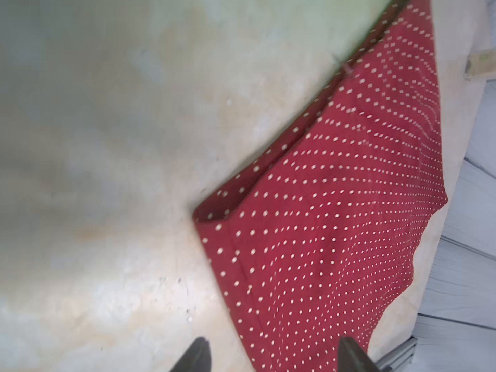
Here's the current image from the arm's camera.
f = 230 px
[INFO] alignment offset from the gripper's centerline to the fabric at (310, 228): right: 1.8 inches, down: 1.1 inches
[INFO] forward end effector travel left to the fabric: 4.9 inches
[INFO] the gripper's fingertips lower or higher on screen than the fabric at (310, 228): lower
